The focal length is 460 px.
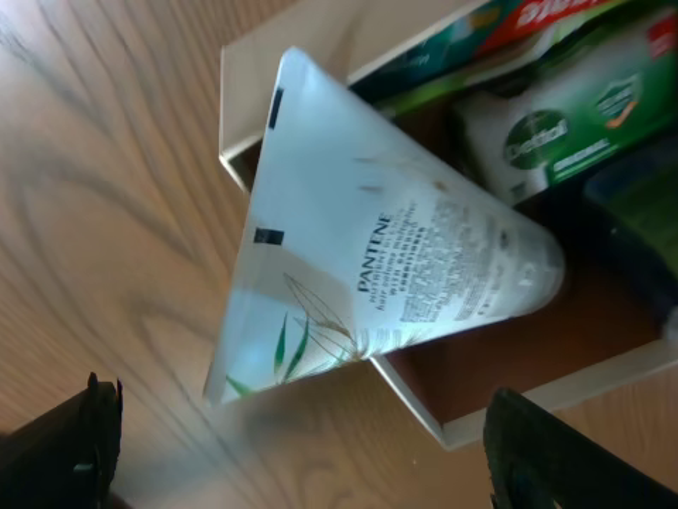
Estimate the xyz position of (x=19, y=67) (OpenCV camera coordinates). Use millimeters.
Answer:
(-125, -73, 168)

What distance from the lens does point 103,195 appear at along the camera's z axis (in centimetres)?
20.9

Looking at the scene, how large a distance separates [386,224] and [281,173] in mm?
34

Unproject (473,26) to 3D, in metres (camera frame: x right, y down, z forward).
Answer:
(0.051, -0.087, 0.178)

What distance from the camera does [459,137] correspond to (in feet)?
0.66

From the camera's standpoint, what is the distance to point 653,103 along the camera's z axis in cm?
19.9

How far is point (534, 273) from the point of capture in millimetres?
188

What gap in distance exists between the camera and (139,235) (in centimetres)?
22.6

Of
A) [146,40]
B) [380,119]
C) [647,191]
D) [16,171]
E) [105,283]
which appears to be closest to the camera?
[380,119]

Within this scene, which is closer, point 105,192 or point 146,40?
point 146,40

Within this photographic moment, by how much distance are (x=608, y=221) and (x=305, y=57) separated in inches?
7.33

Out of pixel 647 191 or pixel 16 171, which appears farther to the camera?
pixel 647 191

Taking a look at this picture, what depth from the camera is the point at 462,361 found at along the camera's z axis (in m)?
0.25

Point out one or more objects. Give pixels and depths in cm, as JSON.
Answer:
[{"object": "green soap pack", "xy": [561, 120], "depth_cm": 19.3}, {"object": "container", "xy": [561, 396], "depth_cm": 22.2}, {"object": "toothpaste box", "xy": [473, 34], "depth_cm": 18.1}, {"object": "white Pantene tube", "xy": [376, 269], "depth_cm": 12.0}]

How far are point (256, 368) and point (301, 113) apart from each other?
0.185ft

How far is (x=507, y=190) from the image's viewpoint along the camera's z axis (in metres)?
0.21

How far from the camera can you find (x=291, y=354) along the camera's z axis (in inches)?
4.30

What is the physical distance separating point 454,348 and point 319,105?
188mm
